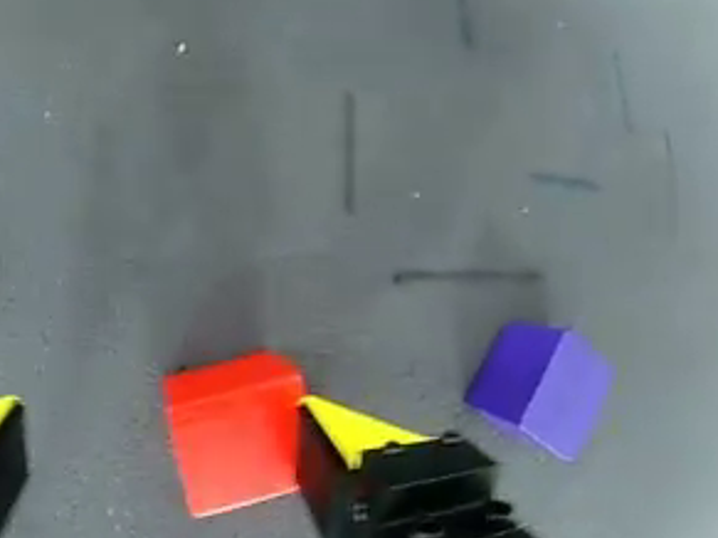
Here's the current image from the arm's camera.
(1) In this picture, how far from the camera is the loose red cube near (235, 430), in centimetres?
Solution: 10.9 cm
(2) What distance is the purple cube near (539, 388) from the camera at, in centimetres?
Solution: 13.8 cm
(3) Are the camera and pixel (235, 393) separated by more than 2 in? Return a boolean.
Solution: True
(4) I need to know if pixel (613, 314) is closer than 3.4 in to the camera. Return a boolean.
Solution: False
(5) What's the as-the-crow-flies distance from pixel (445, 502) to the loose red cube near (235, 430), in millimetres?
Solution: 51 mm
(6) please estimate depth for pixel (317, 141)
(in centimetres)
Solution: 14.6 cm
